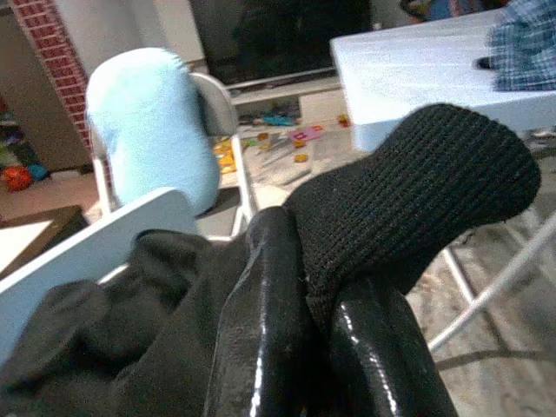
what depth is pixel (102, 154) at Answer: 96.8 cm.
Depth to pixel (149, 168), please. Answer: 91.3 cm from the camera.
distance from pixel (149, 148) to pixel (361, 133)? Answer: About 63.7 cm.
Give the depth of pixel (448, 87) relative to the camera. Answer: Approximately 47.8 cm.
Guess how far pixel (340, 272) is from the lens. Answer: I'd say 6.2 cm.
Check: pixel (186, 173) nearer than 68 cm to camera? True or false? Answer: false
